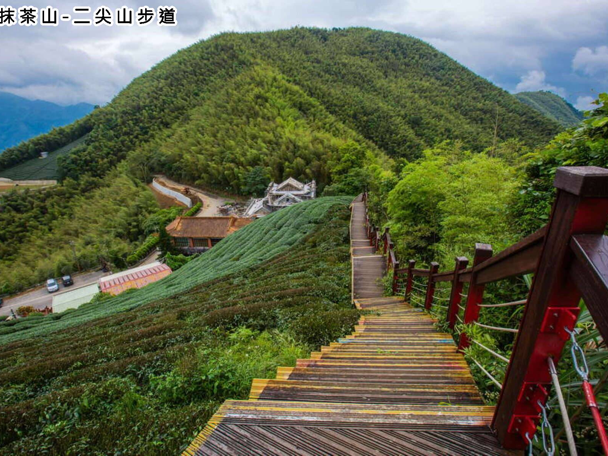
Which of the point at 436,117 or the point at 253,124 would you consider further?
the point at 436,117

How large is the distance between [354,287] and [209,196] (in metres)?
39.4

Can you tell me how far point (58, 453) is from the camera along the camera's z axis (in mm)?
2509

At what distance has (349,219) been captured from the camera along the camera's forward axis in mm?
17238

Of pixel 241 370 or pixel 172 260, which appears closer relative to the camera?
pixel 241 370

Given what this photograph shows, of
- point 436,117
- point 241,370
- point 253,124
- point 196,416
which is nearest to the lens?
point 196,416

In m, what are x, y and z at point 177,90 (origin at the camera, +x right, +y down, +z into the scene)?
(-31.82, -34.37, 73.56)

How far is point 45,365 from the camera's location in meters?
4.64

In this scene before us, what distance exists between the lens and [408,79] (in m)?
79.6

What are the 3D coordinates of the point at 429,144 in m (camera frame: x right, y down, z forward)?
(20.76, -13.76, 50.55)

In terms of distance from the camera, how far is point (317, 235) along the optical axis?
48.1ft

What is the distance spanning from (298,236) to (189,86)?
246 feet

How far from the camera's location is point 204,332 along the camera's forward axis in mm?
5128

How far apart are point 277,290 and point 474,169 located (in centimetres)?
585

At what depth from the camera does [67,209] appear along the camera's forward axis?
141ft

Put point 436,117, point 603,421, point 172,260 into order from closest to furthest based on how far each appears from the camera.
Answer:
point 603,421, point 172,260, point 436,117

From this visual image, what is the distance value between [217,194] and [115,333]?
39.1m

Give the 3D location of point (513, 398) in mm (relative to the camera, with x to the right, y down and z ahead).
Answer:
(920, 748, 1357)

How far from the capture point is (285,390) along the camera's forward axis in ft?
7.61

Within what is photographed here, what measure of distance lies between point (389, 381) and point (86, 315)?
47.4ft

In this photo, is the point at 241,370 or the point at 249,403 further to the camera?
the point at 241,370

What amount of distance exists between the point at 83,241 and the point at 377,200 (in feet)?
113

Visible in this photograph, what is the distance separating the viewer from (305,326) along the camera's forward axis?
4.66 metres
